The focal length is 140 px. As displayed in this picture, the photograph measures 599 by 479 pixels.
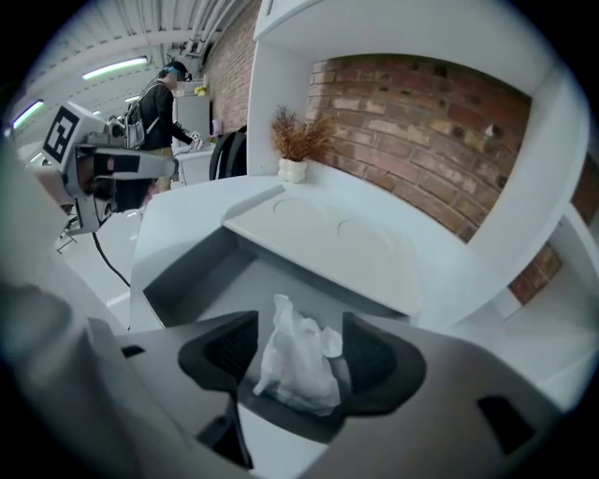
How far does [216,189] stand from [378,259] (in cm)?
46.2

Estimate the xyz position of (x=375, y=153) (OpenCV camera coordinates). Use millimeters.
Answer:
(256, -298, 406)

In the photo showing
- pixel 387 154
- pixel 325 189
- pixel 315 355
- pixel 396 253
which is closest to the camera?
pixel 315 355

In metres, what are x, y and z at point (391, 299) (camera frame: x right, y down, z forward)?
(0.086, 0.056, 0.115)

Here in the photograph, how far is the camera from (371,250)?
0.544 ft

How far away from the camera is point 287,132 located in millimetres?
368

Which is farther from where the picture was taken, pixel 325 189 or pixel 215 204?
pixel 325 189

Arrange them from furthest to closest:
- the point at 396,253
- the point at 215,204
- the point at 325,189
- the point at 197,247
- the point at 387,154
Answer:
the point at 325,189
the point at 387,154
the point at 215,204
the point at 396,253
the point at 197,247

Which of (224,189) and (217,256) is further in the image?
(224,189)

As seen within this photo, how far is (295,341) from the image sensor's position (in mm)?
107

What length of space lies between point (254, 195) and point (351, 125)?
1.628 feet

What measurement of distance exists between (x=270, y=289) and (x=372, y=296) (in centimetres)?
11.6

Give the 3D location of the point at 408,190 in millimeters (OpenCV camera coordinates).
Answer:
(343, -161, 372)

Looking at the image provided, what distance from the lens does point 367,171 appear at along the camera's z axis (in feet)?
1.490

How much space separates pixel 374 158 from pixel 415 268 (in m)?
0.429

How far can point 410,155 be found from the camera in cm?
32.7

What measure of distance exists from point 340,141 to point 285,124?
227 mm

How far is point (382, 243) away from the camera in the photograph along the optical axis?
0.180m

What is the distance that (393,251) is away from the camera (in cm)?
17.2

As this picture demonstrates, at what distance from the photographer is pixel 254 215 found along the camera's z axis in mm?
179

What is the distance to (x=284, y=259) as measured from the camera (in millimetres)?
178
